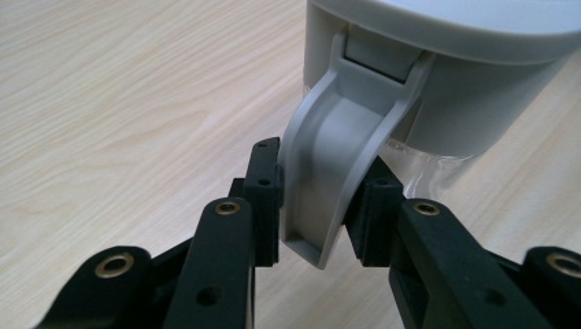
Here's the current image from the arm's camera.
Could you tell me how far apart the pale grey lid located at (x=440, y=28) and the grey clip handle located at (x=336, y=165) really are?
roughly 41 mm
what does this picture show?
a black gripper has its two jaws around the grey handle of a container with a pale grey lid, above a light wood-grain surface.
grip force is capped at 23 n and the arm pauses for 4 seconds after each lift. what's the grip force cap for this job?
the grip force is capped at 23 n.
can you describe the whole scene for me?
two black gripper fingers come up from the bottom of the view and close on a curved grey handle. the handle is attached to a grey-topped container with a clear lower part, in the upper right. underneath is a pale surface with a wood grain, and the rest of it looks empty.
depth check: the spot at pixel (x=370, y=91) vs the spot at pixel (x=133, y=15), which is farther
the spot at pixel (x=133, y=15)
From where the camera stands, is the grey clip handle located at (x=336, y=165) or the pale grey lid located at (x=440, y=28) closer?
the pale grey lid
